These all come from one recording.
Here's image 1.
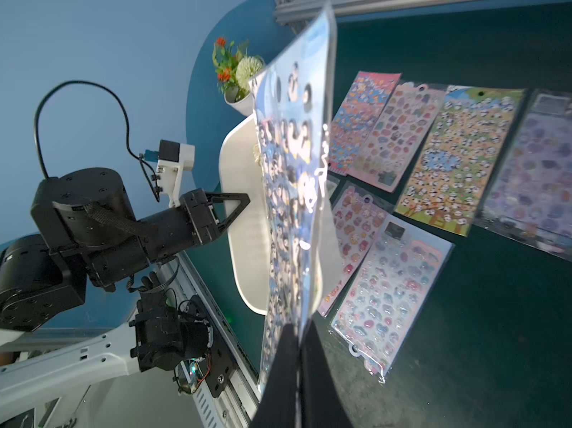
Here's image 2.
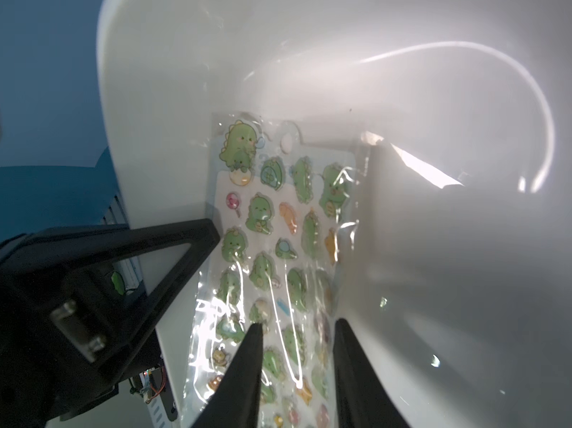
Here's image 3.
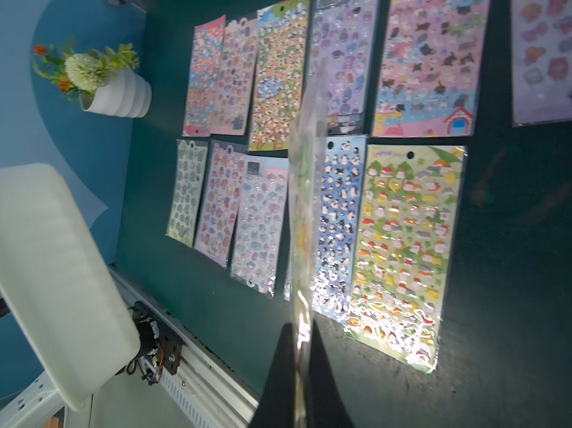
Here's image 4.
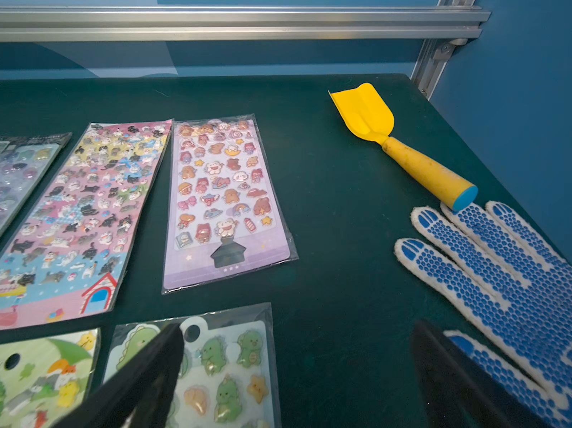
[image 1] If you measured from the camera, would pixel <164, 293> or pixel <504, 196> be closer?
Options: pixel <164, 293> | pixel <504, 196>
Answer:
pixel <504, 196>
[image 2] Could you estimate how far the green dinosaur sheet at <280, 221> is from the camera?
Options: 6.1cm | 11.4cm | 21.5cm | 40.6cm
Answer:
11.4cm
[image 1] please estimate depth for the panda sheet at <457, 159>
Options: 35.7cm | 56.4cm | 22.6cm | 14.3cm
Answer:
35.7cm
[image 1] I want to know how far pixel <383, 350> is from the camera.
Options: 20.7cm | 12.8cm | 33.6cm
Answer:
33.6cm
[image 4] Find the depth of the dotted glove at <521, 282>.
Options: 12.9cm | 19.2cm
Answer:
19.2cm
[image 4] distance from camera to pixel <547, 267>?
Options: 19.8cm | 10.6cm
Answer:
19.8cm
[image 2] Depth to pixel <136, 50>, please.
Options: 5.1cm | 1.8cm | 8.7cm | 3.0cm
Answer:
8.7cm
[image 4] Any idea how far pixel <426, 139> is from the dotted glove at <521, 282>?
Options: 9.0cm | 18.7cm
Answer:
18.7cm
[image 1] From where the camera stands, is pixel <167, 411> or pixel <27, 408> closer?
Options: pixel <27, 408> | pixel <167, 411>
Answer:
pixel <27, 408>
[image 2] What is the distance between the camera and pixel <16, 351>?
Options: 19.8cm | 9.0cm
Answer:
9.0cm
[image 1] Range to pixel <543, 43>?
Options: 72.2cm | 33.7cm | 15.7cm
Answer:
33.7cm
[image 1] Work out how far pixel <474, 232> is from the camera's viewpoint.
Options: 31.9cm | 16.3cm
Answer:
31.9cm
